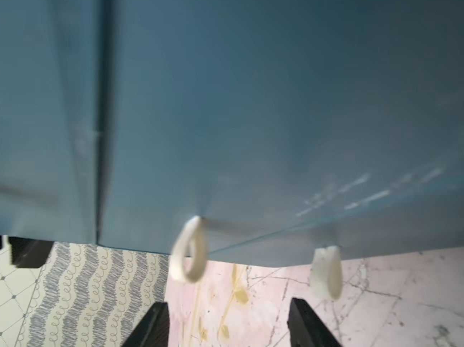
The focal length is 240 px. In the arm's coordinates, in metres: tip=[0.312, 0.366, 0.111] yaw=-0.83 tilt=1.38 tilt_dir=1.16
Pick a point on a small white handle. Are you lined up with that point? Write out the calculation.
Small white handle: at (190, 241)
Spot straight below the gripper: (388, 331)
Gap right in the image ≈ 0.012 m (measured in the arm's xy plane; from this camera angle, the point appears left of the landing spot)
Gap up in the image ≈ 0.020 m
Image right, in the arm's axes = (cos(yaw), sin(yaw)) = (cos(-0.83), sin(-0.83)) = (0.675, -0.738)
Image up, in the arm's axes = (-sin(yaw), cos(yaw)) = (0.738, 0.675)
Move = gap right * image right + gap up * image up = 0.012 * (0.675, -0.738) + 0.020 * (0.738, 0.675) = (0.023, 0.005) m
Goal = tip + move = (0.312, 0.366) + (0.023, 0.005) = (0.335, 0.371) m
Distance to move = sqrt(0.023^2 + 0.005^2) = 0.024 m
Lined up (within 0.02 m)? 0.024 >= 0.02, so no
